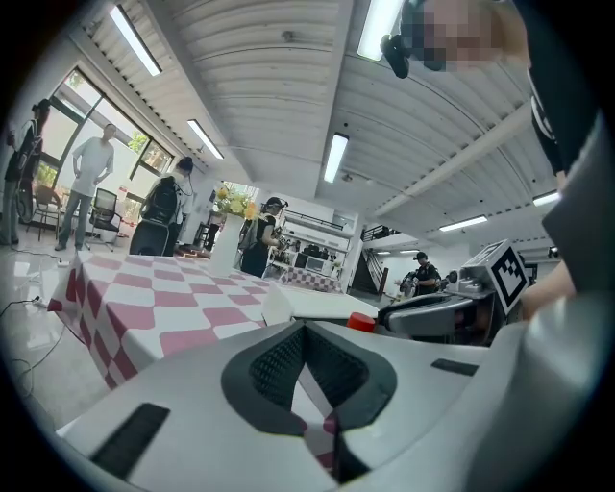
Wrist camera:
1. I want to know how far pixel (407, 210) is from the camera.
3.44 meters
2. Between pixel (368, 145) and pixel (337, 195), which is further from where the shot was taken?
Pixel (337, 195)
3. Is pixel (304, 142) more distant from the camera than 1 meter?
Yes
